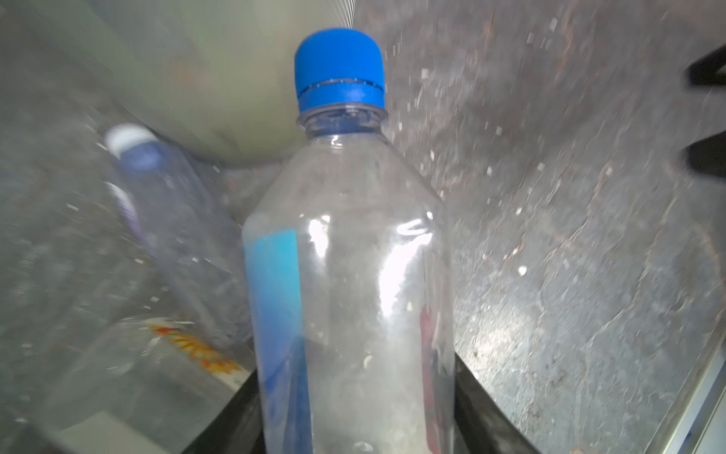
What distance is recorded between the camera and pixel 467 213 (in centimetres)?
25.1

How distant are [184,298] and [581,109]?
17.20 inches

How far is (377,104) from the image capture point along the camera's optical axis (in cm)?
8.7

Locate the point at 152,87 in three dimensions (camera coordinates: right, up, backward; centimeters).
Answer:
(-13.1, 7.4, -15.9)

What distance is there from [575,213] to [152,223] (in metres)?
0.373

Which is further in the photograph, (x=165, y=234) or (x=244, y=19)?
(x=165, y=234)

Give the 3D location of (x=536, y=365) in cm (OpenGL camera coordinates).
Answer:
(14.6, -11.9, -21.4)

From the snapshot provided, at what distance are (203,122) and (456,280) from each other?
23.8cm

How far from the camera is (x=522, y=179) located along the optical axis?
0.267 meters

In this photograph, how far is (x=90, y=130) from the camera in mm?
245

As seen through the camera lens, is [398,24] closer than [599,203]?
No

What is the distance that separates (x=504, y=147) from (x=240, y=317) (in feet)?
0.952

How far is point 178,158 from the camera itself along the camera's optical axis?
19.8 centimetres

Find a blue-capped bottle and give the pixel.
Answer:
(345, 275)

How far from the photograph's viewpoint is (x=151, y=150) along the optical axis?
0.194 metres

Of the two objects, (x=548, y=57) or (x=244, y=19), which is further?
(x=548, y=57)

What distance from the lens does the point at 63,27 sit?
0.426ft

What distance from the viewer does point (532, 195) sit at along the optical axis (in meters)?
0.263
